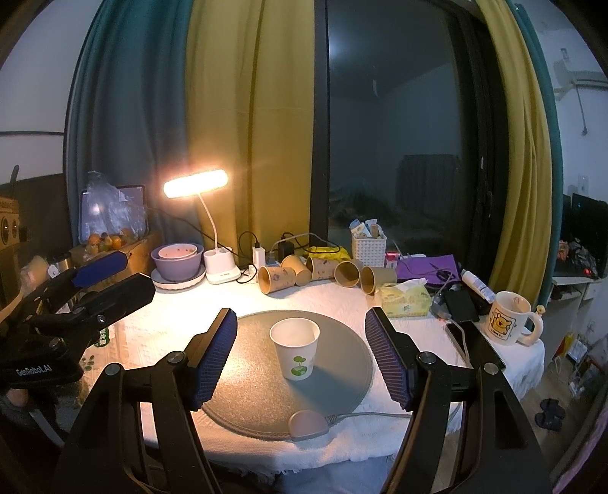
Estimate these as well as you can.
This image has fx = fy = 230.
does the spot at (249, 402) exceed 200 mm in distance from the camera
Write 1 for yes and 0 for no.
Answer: 1
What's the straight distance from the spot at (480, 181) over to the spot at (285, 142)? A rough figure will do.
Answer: 926 mm.
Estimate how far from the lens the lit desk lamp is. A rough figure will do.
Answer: 490 mm.
